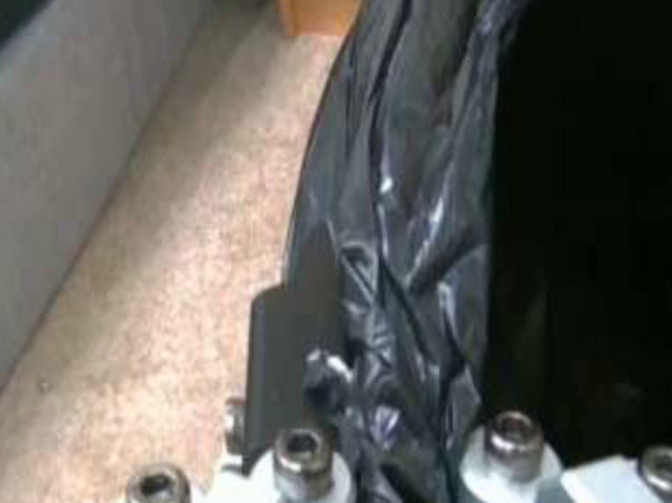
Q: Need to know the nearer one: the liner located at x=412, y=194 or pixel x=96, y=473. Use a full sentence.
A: Of the liner located at x=412, y=194 and pixel x=96, y=473, the one in front from the camera's view is the liner located at x=412, y=194.
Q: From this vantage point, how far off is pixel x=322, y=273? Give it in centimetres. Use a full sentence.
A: Seen from the camera, pixel x=322, y=273 lies at a depth of 13 centimetres.
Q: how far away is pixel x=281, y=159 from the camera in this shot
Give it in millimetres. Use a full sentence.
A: Relative to the camera, pixel x=281, y=159 sits at a depth of 736 millimetres.
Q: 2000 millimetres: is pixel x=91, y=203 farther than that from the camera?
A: no
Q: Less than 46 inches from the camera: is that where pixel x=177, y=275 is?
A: yes
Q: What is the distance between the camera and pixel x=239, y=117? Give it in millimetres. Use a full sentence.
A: Measured from the camera, pixel x=239, y=117 is 790 millimetres away.
